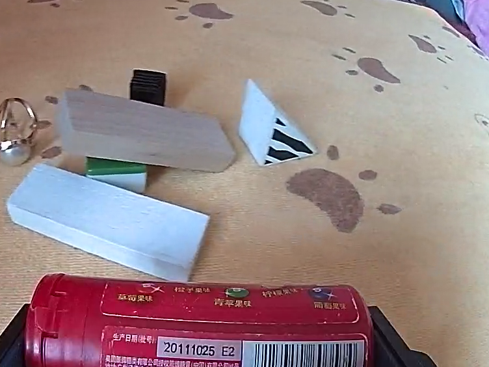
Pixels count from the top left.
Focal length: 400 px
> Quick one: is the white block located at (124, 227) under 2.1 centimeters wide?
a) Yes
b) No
b)
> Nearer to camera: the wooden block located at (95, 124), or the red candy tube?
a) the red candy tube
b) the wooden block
a)
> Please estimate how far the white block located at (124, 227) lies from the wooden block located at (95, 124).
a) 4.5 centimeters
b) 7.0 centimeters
a)
